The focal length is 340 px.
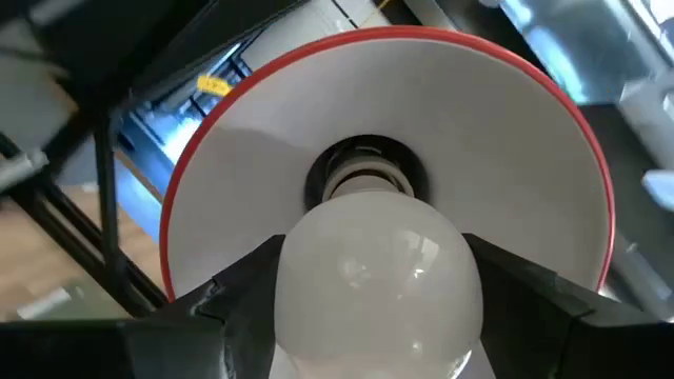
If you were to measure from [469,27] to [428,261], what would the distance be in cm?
300.9

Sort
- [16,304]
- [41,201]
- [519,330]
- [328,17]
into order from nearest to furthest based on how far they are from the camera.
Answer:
1. [519,330]
2. [16,304]
3. [41,201]
4. [328,17]

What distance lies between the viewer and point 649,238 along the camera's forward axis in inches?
114.70

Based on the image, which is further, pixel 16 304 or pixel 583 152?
pixel 16 304

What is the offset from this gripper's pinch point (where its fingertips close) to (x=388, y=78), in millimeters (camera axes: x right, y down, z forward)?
(6, -61, 20)

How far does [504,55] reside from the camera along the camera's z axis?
0.122 metres

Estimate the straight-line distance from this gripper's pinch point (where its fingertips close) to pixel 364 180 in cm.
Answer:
3.4

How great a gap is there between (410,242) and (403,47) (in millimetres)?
73

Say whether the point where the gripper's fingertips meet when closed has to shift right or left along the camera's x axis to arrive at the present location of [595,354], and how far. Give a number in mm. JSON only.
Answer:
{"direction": "right", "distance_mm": 30}

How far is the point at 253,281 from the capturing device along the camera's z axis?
0.074m

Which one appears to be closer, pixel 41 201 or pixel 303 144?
pixel 303 144

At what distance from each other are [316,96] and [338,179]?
3.4 centimetres

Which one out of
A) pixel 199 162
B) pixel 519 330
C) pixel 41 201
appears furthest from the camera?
pixel 41 201

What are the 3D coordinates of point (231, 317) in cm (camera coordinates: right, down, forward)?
(-2.1, 2.4, 6.3)

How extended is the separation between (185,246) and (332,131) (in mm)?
78

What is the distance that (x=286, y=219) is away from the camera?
0.160m

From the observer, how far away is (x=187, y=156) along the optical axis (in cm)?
12.9

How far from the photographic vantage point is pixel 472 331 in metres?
0.084

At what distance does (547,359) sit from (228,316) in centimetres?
6.1

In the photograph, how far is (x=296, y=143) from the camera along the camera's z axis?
0.478ft

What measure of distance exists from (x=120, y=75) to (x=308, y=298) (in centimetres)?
62.3

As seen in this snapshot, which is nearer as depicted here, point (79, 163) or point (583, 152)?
point (583, 152)

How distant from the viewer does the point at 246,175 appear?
0.144 metres

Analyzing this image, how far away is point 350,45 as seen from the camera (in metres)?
0.121

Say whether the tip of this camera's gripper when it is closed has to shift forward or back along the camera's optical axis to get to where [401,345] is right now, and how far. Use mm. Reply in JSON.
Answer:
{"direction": "back", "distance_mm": 30}

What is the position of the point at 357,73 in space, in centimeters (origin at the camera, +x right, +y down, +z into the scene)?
(0.5, -4.4, 12.9)

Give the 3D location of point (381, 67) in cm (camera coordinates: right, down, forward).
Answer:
(1.4, -4.5, 12.6)
